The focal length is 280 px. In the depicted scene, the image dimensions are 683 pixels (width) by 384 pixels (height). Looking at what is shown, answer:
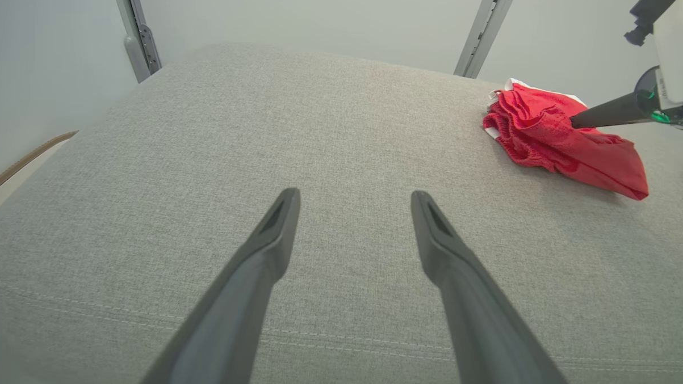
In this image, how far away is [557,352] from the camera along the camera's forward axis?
0.210 m

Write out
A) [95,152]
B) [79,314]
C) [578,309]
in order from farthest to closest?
1. [95,152]
2. [578,309]
3. [79,314]

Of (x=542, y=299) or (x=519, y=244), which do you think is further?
(x=519, y=244)

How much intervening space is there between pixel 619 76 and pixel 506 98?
0.846m

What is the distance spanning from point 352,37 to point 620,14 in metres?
0.741

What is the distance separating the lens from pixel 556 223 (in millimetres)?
266

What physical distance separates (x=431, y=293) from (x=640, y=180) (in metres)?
0.272

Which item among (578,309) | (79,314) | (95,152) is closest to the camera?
(79,314)

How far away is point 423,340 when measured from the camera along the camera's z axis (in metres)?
0.208

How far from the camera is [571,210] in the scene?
0.279 metres

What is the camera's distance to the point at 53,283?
7.75 inches

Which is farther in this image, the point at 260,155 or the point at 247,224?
the point at 260,155

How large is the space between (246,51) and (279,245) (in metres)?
0.483

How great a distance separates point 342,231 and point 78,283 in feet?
0.653

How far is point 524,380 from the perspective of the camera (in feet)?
0.163

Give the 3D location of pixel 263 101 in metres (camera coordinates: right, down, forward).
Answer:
(-0.096, -0.114, 0.345)

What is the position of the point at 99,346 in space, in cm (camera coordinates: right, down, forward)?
(-17.5, 11.2, 19.8)

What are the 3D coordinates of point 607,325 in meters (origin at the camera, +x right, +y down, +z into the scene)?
(0.224, 0.113, 0.221)

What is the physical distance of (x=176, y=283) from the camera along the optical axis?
0.667 ft

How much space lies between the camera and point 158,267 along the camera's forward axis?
0.207m

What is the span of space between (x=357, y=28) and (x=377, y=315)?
0.814m

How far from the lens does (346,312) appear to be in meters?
0.210

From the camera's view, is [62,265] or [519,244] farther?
[519,244]
